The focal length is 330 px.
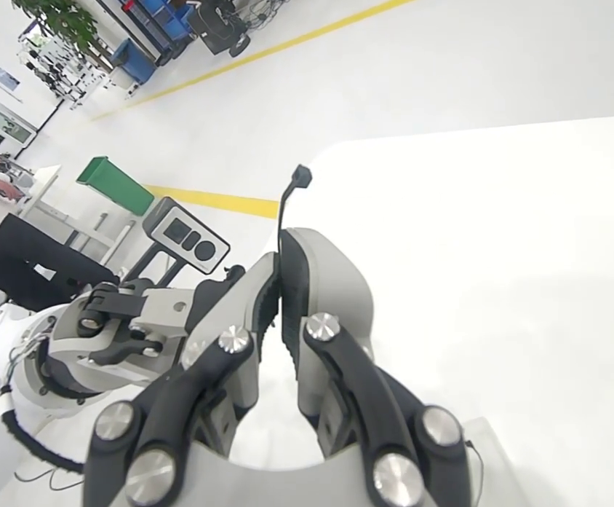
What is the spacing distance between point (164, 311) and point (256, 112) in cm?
239.6

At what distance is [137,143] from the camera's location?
3.360 meters

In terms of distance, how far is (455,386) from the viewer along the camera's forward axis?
0.272m

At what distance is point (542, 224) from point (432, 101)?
53.09 inches

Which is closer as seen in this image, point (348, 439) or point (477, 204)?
point (348, 439)

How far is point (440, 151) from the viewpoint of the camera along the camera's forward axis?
40.6cm

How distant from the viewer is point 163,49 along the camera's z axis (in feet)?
14.081

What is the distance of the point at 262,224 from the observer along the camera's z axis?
1604 mm

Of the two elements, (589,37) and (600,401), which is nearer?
(600,401)

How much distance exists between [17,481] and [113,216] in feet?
6.260

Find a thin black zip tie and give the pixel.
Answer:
(302, 177)

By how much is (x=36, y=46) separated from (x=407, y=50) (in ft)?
19.097

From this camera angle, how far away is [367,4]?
219.6 cm

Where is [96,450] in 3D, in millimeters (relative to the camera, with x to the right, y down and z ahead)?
(-42, 39, 61)

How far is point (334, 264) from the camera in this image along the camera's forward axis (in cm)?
10.1

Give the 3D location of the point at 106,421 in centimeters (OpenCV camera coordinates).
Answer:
(-4.2, 3.5, 6.4)

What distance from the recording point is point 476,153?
0.378 metres

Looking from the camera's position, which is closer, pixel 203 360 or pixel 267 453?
pixel 203 360
